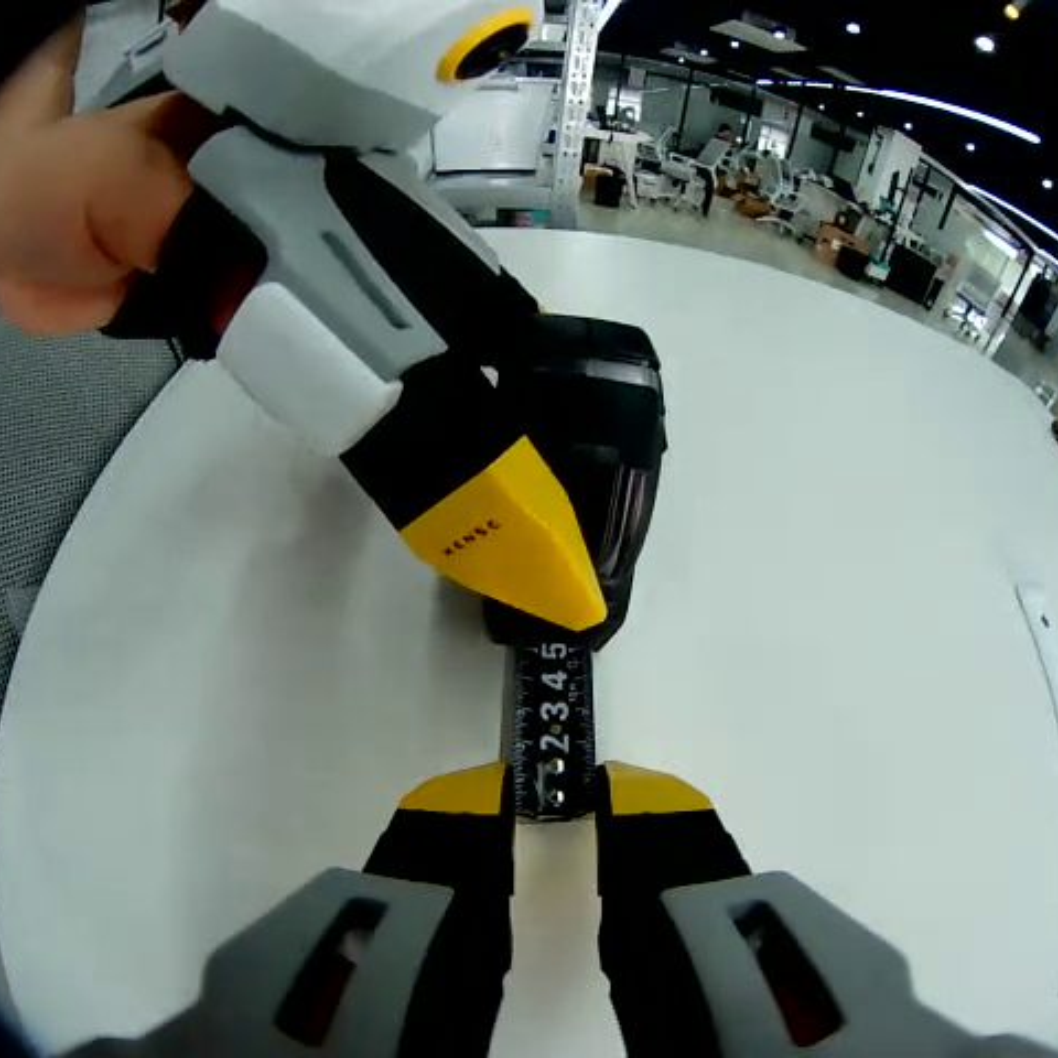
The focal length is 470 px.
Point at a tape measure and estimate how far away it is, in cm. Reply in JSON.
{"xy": [547, 688], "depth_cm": 12.6}
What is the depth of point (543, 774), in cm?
11.1
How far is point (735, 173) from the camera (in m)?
3.530
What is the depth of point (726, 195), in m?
3.744
